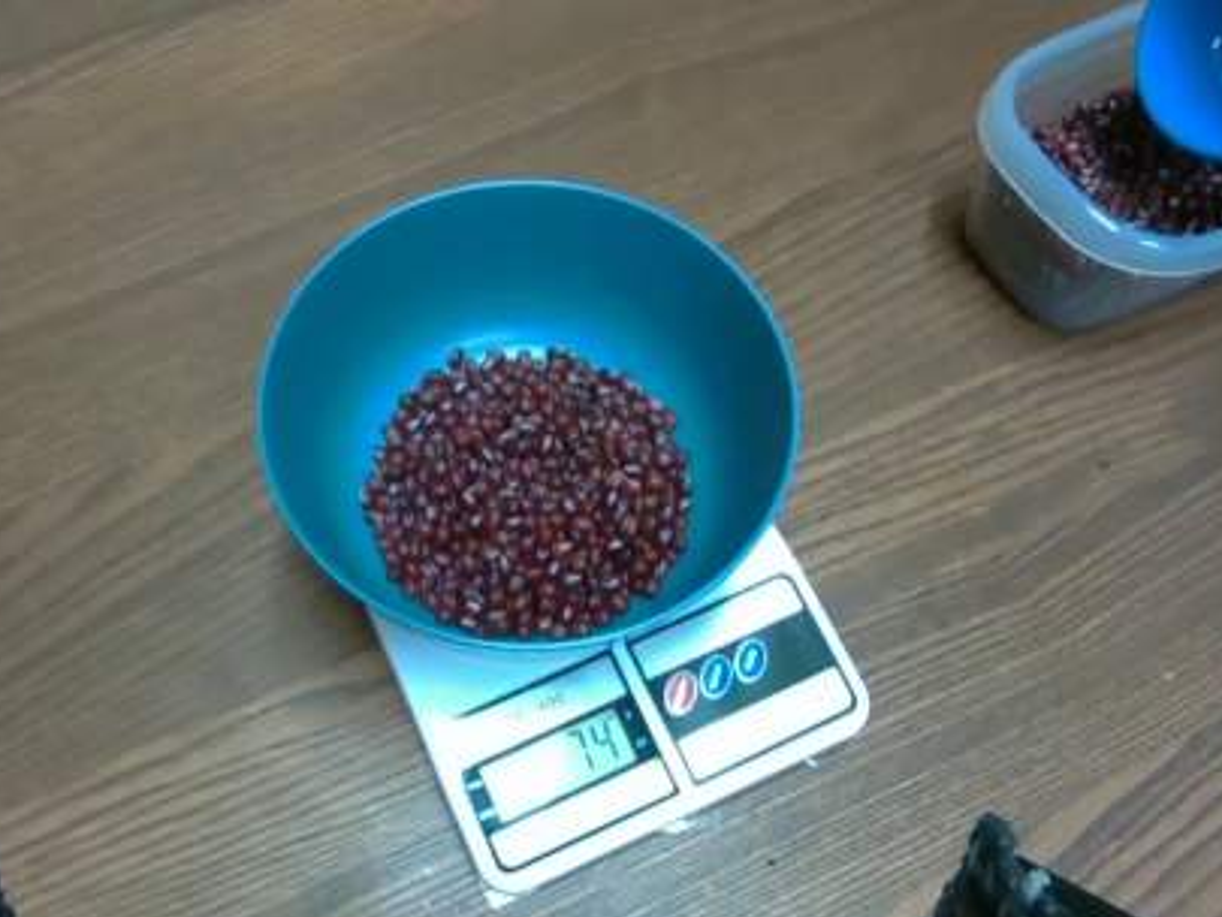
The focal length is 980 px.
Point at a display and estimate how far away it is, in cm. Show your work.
Location: (580, 752)
Edges: (489, 796), (626, 733)
Size in the image = sqrt((626 - 489)**2 + (796 - 733)**2) = 151 px
Actual size ~ 5.3 cm
Depth = focal length * actual size / size in the image = 980 * 5.3 / 151 = 34.4 cm
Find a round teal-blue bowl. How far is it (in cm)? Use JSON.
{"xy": [514, 266], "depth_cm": 36.1}
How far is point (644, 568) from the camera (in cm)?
33.6
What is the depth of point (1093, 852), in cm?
34.4
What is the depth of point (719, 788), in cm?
34.1
